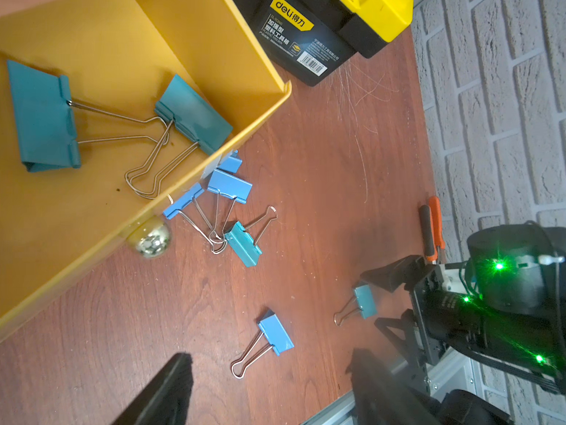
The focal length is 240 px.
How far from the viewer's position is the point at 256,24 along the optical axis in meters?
0.309

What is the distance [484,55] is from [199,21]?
2.109ft

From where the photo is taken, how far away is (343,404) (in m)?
0.369

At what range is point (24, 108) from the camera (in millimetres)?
127

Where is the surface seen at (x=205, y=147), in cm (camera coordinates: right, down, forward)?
(-6.0, -4.6, 18.6)

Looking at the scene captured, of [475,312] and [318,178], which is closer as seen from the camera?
[475,312]

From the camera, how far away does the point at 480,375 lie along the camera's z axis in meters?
0.602

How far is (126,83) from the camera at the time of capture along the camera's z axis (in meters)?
0.169

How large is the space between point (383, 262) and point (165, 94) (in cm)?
42.8

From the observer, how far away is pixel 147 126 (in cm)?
17.3

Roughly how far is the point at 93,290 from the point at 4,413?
102 mm

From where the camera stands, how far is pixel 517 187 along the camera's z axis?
1.691ft

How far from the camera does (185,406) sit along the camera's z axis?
0.273 ft

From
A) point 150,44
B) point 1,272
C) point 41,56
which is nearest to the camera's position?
point 1,272

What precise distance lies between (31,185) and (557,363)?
39.9 centimetres

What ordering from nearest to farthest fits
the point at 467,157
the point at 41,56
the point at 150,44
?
1. the point at 41,56
2. the point at 150,44
3. the point at 467,157

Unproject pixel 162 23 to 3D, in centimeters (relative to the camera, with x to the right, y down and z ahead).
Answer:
(-8.8, -12.8, 17.8)

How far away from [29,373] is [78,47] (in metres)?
0.245

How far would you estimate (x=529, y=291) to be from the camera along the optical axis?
0.211 m

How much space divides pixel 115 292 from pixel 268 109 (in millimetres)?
219

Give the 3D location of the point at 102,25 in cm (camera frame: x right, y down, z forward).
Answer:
(-12.4, -11.9, 16.6)

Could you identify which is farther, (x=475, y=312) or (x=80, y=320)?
(x=475, y=312)

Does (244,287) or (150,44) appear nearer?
(150,44)
